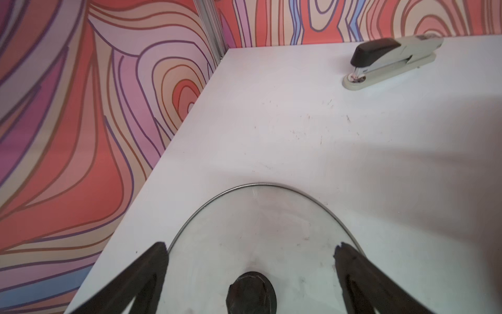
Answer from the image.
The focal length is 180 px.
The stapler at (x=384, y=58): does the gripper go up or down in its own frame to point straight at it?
Shift up.

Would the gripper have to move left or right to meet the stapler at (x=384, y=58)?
It's right for the stapler at (x=384, y=58).

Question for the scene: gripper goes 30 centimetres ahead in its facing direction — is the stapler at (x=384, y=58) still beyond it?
no

